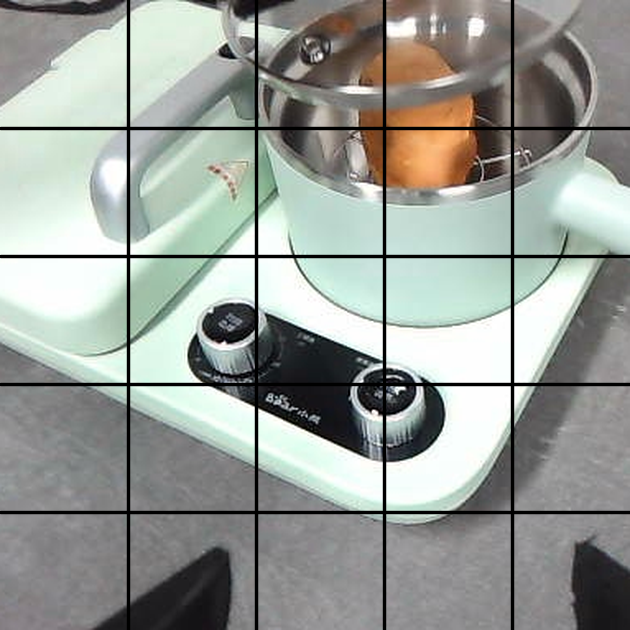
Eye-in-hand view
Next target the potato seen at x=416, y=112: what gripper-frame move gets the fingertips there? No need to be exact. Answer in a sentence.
The three-part move needed to put the fingertips on the potato seen at x=416, y=112 is 1 centimetre right, 7 centimetres up and 25 centimetres forward.
